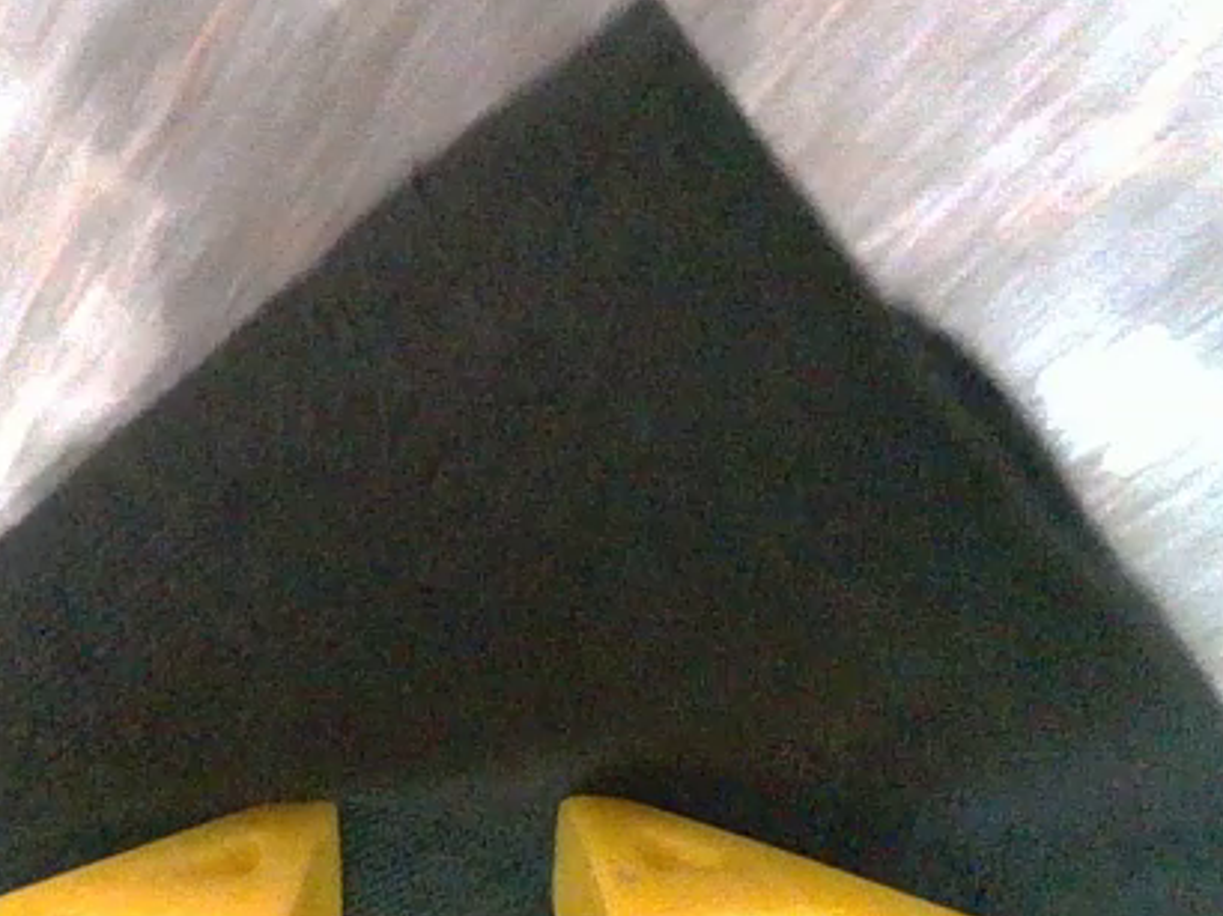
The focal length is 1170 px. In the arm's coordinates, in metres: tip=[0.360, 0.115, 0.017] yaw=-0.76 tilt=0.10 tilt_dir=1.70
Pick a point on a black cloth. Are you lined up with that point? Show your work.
Black cloth: at (580, 490)
Going straight down, the gripper lands at: (455, 846)
Error right in the image ≈ 0.009 m
Error up in the image ≈ 0.033 m
Image right, in the arm's axes = (cos(yaw), sin(yaw)) = (cos(-0.76), sin(-0.76)) = (0.725, -0.689)
Image up, in the arm's axes = (-sin(yaw), cos(yaw)) = (0.689, 0.725)
Move = error right × image right + error up × image up = 0.009 × (0.725, -0.689) + 0.033 × (0.689, 0.725) = (0.029, 0.018) m
Target = tip + move = (0.360, 0.115) + (0.029, 0.018) = (0.389, 0.133) m
Distance to move = √(0.029² + 0.018²) = 0.034 m
Lined up (within 0.02 m)? 0.034 ≥ 0.02, so no
